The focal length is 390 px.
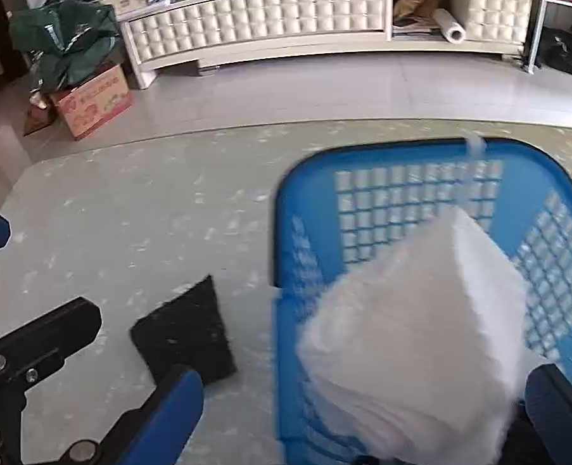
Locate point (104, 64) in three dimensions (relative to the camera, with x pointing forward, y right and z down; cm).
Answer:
(141.9, -80.5, -71.0)

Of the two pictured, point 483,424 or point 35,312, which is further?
point 35,312

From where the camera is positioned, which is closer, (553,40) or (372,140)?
(372,140)

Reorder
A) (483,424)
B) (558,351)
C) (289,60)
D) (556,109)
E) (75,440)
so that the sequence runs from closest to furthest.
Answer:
(483,424) < (558,351) < (75,440) < (556,109) < (289,60)

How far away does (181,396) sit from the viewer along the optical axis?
0.10 meters

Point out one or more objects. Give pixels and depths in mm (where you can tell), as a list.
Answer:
- folded white cloth (420, 350)
- blue plastic basket (293, 229): 203 mm

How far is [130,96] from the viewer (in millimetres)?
1529

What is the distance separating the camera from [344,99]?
1.28 metres

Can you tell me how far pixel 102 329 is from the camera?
33.1 centimetres

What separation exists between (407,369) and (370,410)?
2.1 cm

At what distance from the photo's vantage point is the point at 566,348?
0.559 ft

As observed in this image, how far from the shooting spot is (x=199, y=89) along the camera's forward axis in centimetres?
149.9

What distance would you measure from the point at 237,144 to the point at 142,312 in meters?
0.24

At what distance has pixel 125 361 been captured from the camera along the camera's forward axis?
0.30m

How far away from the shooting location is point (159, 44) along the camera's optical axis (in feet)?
4.86

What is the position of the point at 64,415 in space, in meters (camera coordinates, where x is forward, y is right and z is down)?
(0.279, -0.208, 0.154)

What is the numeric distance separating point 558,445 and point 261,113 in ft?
4.35

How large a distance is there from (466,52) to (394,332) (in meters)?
1.72
